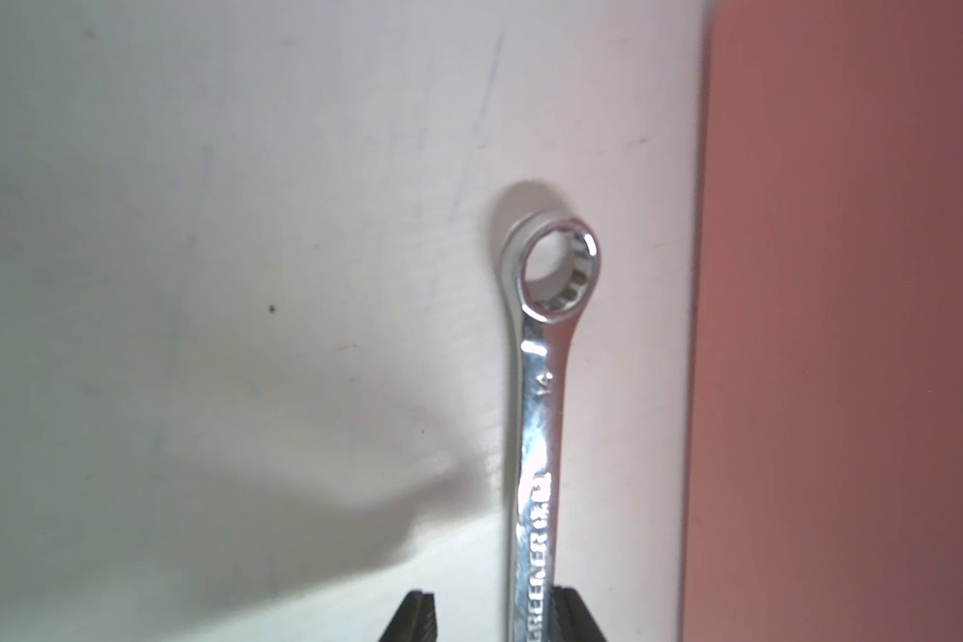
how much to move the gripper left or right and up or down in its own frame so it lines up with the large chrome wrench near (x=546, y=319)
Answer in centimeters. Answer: Right: 1.1 cm, up: 5.5 cm.
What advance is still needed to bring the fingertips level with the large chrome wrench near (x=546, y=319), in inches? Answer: Approx. 1.0 in.
